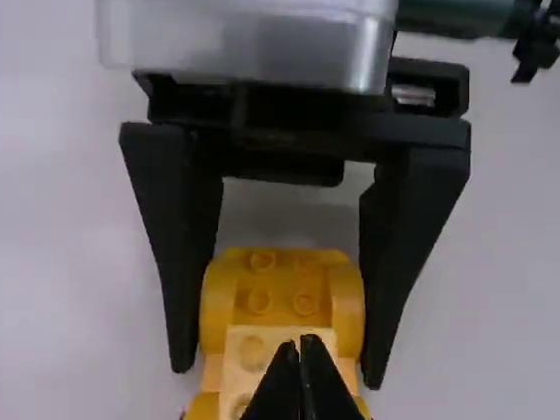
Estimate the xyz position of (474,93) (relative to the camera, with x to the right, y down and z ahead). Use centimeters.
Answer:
(12.4, -7.4, 24.2)

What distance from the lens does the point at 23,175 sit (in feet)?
0.64

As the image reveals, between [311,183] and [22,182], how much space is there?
0.14 meters

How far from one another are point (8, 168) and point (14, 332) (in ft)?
0.29

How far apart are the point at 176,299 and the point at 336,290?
0.171 feet

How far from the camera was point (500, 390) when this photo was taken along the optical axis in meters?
0.14

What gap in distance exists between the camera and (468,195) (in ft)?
0.64

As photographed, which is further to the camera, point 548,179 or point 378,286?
point 548,179

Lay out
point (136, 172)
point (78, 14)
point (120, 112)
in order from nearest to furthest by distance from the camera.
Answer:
point (136, 172) → point (120, 112) → point (78, 14)

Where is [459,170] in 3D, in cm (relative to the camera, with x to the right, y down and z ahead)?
(5.2, -1.2, 11.1)

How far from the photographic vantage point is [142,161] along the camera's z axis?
0.11 meters

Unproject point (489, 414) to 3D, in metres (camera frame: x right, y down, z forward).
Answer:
(0.079, 0.077, 0.139)

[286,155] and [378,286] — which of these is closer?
[378,286]

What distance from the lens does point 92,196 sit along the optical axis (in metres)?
0.19

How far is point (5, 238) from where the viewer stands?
0.17 meters

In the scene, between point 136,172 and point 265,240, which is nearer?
point 136,172

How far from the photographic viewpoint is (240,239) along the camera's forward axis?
179 mm

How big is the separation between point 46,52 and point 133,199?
0.439ft

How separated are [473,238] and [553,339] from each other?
0.05 metres

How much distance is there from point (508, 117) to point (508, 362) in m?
0.15

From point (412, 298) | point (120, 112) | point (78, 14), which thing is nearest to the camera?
point (412, 298)

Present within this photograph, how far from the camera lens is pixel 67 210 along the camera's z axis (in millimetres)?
184

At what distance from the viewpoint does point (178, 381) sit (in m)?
0.14
